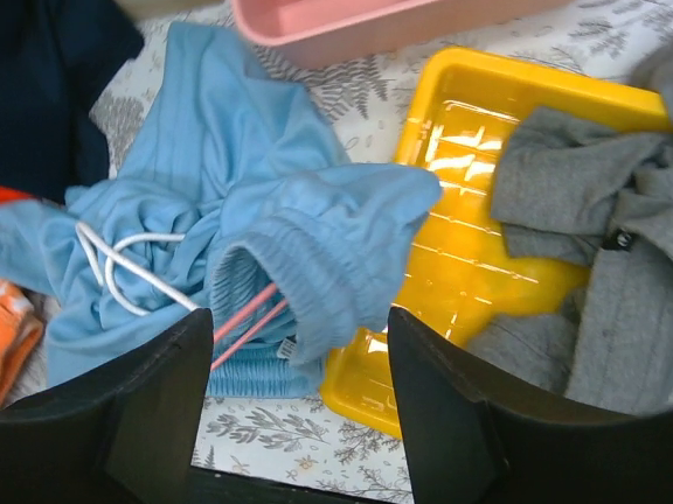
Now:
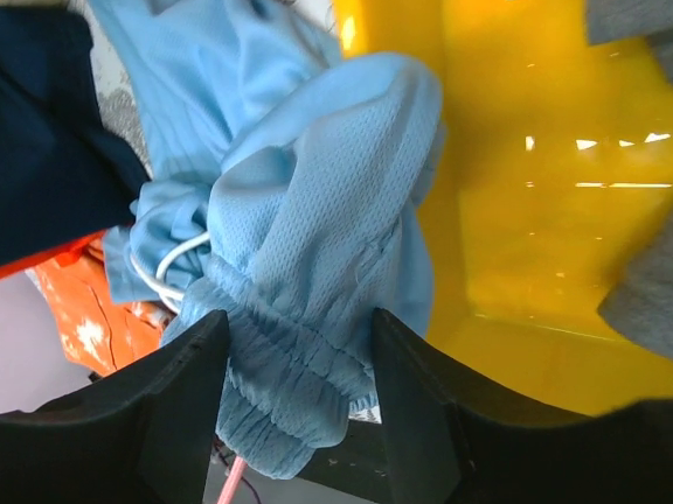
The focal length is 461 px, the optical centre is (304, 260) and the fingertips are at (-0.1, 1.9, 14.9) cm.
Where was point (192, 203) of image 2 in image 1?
[183, 206]
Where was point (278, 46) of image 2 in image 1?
[323, 140]
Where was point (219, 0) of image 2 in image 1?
[291, 95]
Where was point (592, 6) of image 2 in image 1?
[495, 201]
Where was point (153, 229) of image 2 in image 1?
[137, 209]
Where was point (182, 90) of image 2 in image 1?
[216, 129]
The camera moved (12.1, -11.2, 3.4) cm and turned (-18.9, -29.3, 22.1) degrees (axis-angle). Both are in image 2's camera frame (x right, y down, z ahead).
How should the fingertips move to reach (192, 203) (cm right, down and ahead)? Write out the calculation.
Match in image 1: (183, 206)
Lens distortion: small
Corrected for the turn = (183, 206) rotated by (18.9, 29.3, -22.1) degrees = (376, 50)
Disparity in x = 376 - 192 = 184 px
Pixels from centre = 376 - 304 = 72 px
Depth = (focal length · move right - pixels from centre · move ahead) / disparity = (461 · 12.1 - 72 · 3.4) / 184 = (5578.1 - 244.8) / 184 = 5333.3 / 184 = 29.0 cm
Right of the camera = (x - centre x) · depth / focal length = (192 - 304) · 29.0 / 461 = -7.0 cm
Down from the camera = (y - centre y) · depth / focal length = (203 - 260) · 29.0 / 461 = -3.6 cm
Offset = (right, down, depth) - fingertips = (-7.0, -3.6, 29.0) - (-0.1, 1.9, 14.9) = (-6.9, -5.5, 14.1) cm
Would the fingertips close on that exact spot? no
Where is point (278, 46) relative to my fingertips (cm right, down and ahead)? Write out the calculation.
Match in image 1: (323, 140)
Lens distortion: small
Corrected for the turn = (323, 140) rotated by (18.9, 29.3, -22.1) degrees = (506, -133)
Disparity in x = 506 - 278 = 228 px
Pixels from centre = 506 - 304 = 202 px
Depth = (focal length · move right - pixels from centre · move ahead) / disparity = (461 · 12.1 - 202 · 3.4) / 228 = (5578.1 - 686.8) / 228 = 4891.3 / 228 = 21.5 cm
Right of the camera ≈ -1.2 cm
Down from the camera ≈ -10.1 cm
Offset = (right, down, depth) - fingertips = (-1.2, -10.1, 21.5) - (-0.1, 1.9, 14.9) = (-1.1, -12.0, 6.6) cm
Would the fingertips close on that exact spot? no
